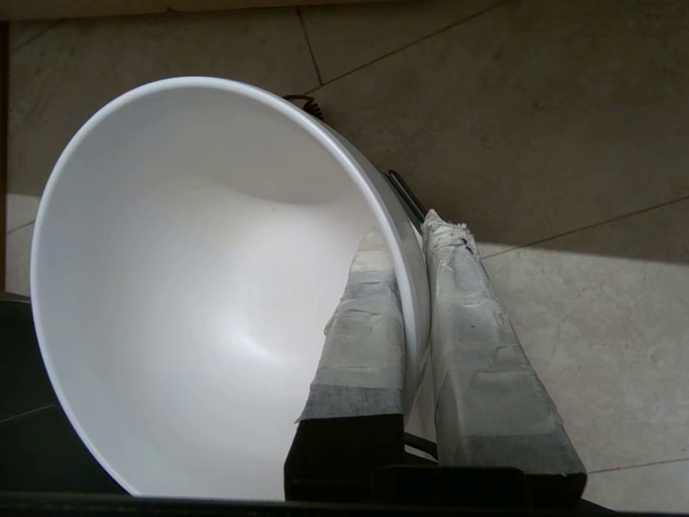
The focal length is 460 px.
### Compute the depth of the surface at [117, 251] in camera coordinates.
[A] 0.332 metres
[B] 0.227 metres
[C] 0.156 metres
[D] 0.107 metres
[C]

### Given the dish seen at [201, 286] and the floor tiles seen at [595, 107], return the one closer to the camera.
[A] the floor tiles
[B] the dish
[B]

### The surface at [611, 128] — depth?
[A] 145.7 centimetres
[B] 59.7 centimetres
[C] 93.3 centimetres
[B]

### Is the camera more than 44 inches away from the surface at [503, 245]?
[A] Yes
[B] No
[B]

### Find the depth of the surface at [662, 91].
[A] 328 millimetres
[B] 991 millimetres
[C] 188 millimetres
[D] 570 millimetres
[D]

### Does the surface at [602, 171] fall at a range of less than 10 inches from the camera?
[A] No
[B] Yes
[A]

